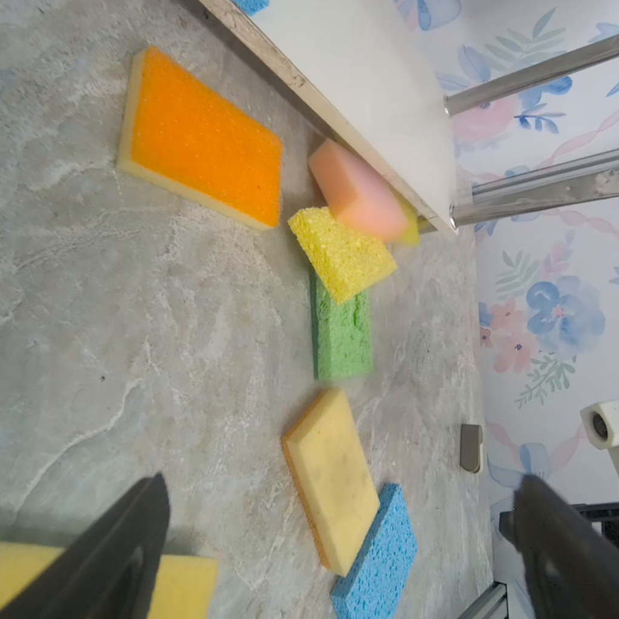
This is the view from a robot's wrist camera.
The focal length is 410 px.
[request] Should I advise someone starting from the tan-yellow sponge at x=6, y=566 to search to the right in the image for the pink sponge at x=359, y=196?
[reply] Yes
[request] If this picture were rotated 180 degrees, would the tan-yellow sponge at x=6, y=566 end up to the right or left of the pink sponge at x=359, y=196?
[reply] Right
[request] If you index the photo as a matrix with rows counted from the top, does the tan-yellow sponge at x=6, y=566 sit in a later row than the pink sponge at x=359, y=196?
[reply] Yes
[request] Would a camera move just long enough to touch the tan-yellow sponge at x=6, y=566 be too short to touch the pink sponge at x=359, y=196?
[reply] Yes
